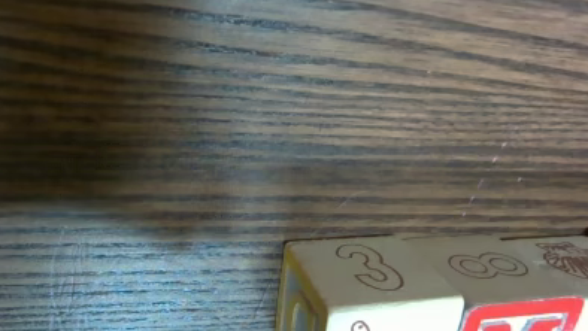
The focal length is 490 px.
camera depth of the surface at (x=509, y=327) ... 0.108 m.
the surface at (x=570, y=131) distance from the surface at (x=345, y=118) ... 0.063 m.
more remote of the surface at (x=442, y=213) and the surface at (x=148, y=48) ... The surface at (x=442, y=213).
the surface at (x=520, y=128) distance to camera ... 0.128 m.
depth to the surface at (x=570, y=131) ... 0.134 m.
